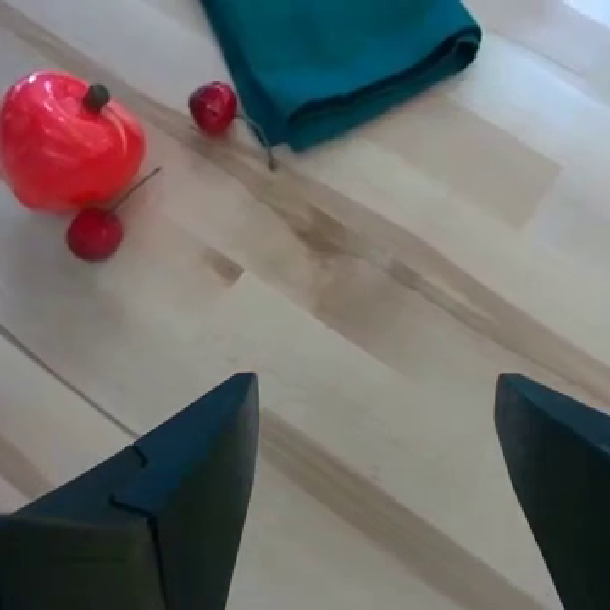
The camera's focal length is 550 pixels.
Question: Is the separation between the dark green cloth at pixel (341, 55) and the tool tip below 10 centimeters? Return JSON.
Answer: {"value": false}

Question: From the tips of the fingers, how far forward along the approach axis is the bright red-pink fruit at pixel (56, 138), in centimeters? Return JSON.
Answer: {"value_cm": 12.9}

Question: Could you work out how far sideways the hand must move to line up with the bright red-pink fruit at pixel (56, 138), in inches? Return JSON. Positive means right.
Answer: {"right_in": -4.8}

